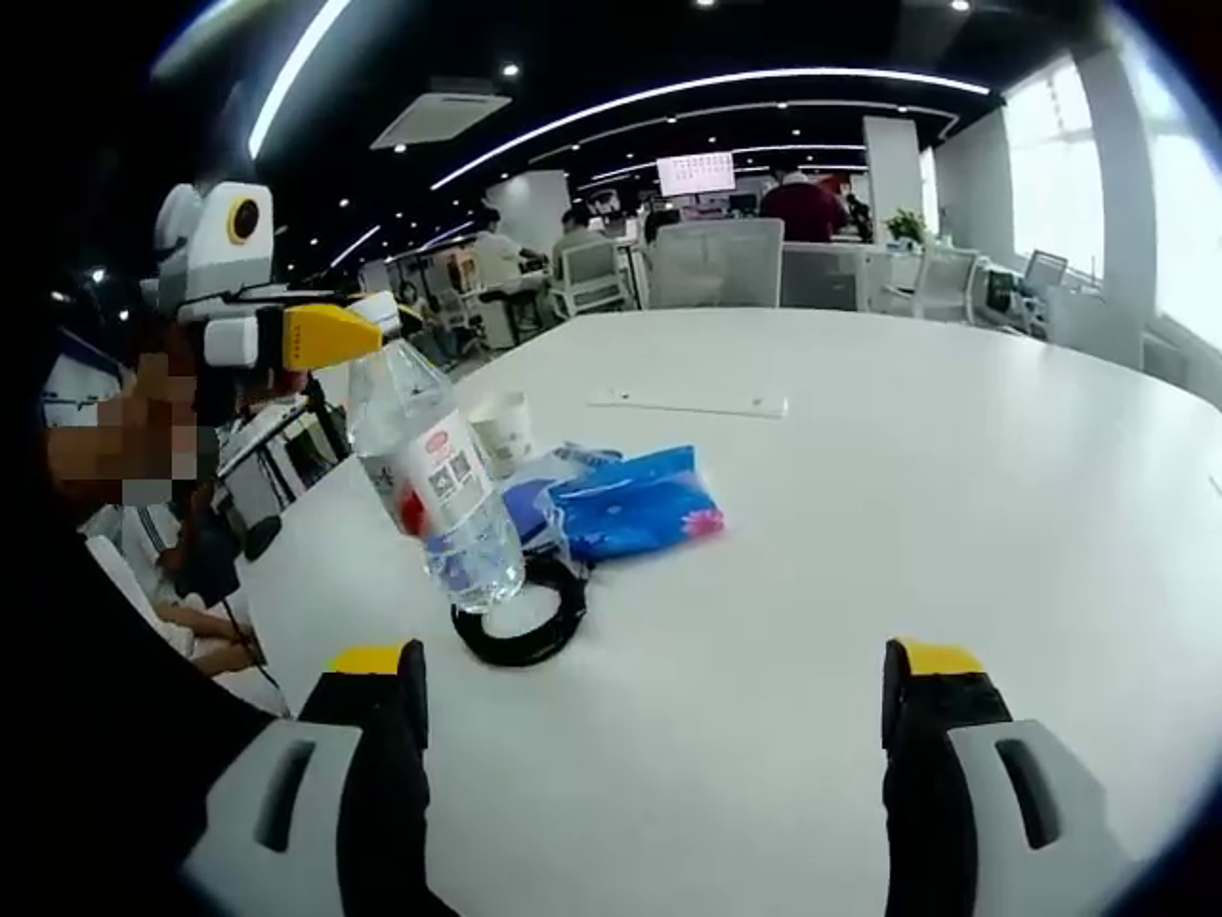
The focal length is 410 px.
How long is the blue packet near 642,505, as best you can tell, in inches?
Approximately 5.1 in.
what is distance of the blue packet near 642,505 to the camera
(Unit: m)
Approximately 0.346 m.
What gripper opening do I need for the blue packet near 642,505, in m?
Approximately 0.081 m.
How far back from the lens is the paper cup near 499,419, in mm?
Approximately 438 mm.
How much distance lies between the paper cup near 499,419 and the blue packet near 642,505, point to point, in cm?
Approximately 20.6 cm.
